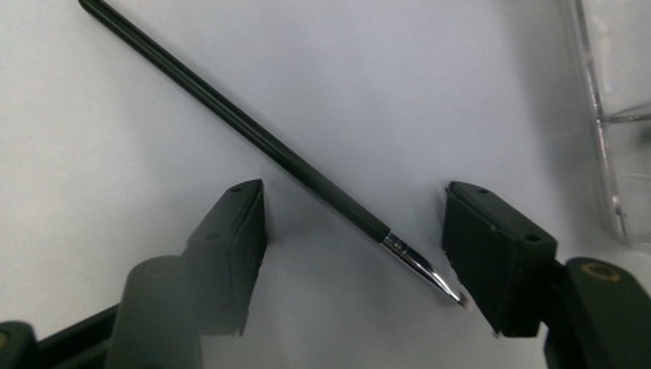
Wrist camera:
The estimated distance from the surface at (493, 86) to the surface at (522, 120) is 0.014 metres.
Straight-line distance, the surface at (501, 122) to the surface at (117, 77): 0.118 metres.
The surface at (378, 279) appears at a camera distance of 0.108 metres.
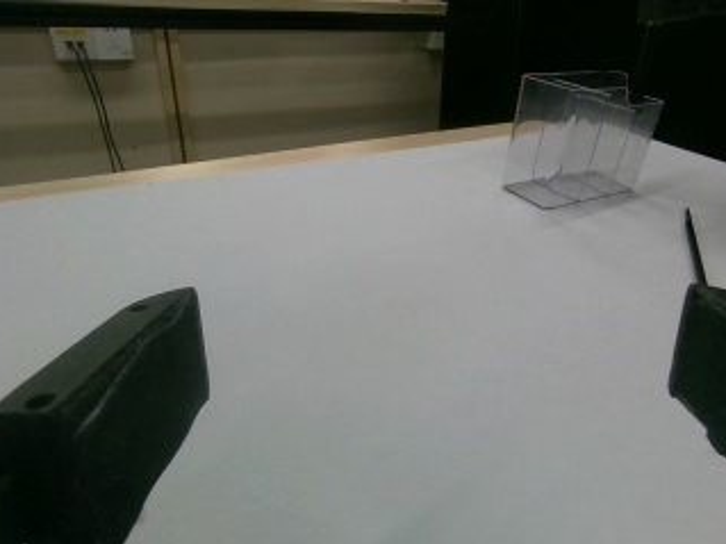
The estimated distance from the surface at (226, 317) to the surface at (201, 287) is 0.034 metres.
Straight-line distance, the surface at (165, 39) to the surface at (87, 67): 0.205 metres.
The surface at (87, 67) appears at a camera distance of 1.253 metres.
